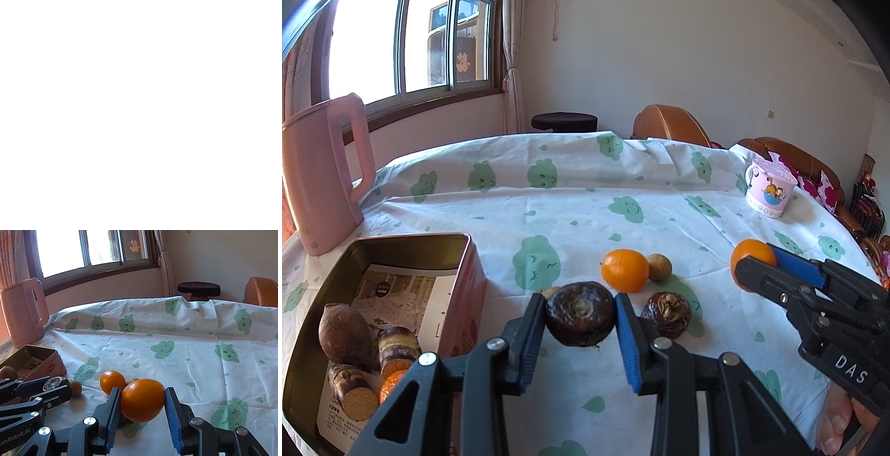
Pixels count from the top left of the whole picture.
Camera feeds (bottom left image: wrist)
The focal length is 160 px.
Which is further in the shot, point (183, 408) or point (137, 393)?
point (137, 393)

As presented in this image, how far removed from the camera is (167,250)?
6.877ft

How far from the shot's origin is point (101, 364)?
27.3 centimetres

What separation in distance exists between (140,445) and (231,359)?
206 millimetres

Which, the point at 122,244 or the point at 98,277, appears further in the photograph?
the point at 122,244

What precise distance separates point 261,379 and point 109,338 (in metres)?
0.331

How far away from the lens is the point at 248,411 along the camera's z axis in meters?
0.142

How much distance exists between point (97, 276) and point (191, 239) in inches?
63.16

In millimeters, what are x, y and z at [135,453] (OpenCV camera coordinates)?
(-5, 114, 129)

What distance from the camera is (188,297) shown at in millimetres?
2217

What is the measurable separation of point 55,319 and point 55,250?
1064 mm

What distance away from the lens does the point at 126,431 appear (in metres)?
0.155

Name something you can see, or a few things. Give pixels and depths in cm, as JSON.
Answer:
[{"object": "tan fruit", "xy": [76, 387], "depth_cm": 20.7}]

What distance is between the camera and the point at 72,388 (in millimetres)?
203

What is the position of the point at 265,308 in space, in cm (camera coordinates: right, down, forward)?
(32.0, -9.4, 28.9)

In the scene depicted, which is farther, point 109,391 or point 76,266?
point 76,266

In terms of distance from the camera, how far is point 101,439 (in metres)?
0.064

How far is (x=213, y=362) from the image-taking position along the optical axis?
0.781 ft
